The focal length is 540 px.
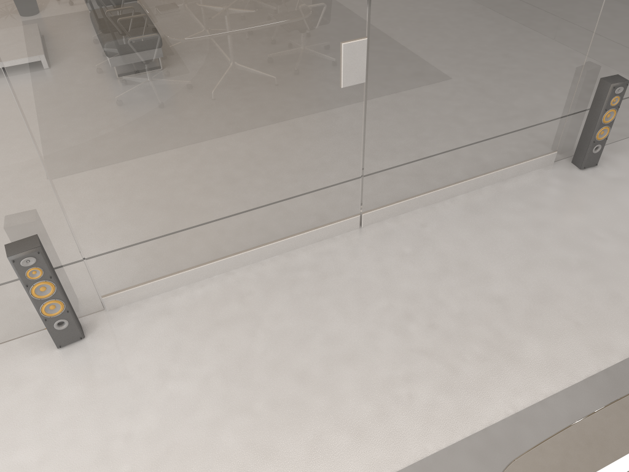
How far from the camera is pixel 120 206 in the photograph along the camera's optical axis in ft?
9.36

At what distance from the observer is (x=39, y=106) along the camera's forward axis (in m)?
2.38

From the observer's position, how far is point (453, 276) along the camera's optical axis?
338 centimetres

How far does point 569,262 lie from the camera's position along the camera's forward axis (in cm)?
345

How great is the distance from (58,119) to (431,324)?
219 cm

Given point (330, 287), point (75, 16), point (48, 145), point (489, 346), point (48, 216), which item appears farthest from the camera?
point (330, 287)

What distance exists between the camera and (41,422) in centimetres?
271

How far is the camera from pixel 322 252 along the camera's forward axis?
3.57m

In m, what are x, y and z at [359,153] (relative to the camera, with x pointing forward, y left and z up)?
(3.34, -0.27, 0.51)

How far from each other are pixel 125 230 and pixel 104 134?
0.59m

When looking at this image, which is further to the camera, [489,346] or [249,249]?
[249,249]

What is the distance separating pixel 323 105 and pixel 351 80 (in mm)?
202

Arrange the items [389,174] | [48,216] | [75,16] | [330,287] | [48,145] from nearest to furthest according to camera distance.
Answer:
[75,16] → [48,145] → [48,216] → [330,287] → [389,174]

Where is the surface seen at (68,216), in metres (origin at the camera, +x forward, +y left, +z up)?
(2.76, 1.25, 0.10)

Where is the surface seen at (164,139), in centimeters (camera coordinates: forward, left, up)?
(273, 75, 48)

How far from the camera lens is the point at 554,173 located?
4.17 metres

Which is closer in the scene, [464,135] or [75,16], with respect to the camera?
[75,16]

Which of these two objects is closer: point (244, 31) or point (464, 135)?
point (244, 31)

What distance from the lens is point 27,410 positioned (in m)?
2.76

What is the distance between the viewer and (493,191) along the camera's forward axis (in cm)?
402

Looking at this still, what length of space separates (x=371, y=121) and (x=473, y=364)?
1.49 m

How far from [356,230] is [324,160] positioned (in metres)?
0.67

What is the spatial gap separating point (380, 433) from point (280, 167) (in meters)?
1.53
